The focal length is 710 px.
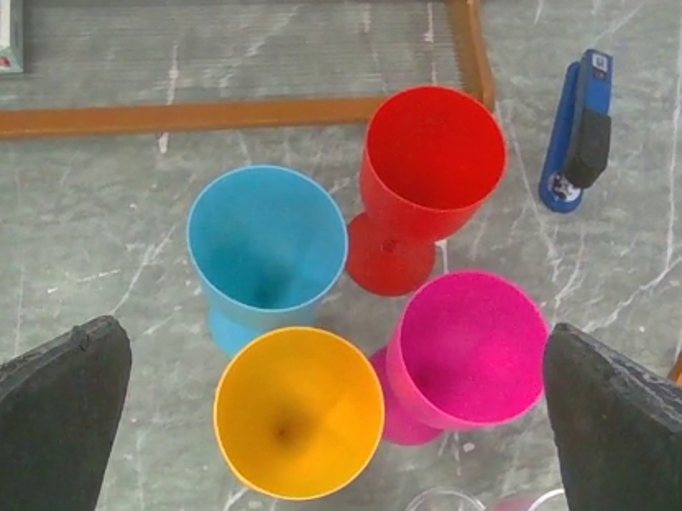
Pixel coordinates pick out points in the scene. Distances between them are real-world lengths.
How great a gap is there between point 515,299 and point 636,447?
0.296m

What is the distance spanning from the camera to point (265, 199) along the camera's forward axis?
41.2 cm

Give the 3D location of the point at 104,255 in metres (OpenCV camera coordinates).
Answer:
(-0.175, 0.000, 0.530)

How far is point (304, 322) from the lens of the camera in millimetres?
393

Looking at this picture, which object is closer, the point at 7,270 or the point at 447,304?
the point at 447,304

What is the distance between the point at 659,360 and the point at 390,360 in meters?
0.288

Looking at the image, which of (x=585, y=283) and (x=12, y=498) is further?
(x=585, y=283)

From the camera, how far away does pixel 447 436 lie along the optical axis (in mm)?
518

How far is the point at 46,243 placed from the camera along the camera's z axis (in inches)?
20.78

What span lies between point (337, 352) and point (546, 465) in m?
0.237

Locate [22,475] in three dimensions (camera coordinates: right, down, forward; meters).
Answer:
(-0.046, 0.032, 0.104)

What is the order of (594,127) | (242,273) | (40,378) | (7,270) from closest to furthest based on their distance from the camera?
(40,378), (242,273), (7,270), (594,127)

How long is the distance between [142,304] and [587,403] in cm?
44.3

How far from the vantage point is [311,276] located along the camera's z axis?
0.438 metres

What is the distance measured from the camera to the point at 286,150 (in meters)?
0.580

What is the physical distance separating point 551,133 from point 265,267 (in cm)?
30.4

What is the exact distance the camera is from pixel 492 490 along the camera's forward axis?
0.509 meters

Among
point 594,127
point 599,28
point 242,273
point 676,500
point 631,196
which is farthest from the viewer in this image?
point 599,28

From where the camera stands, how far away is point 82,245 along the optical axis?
1.741ft

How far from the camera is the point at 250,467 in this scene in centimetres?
36.7

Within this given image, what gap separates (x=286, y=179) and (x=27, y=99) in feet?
0.938

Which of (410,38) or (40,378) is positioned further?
(410,38)

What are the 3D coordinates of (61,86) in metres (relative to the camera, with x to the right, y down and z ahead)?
(-0.222, -0.135, 0.570)
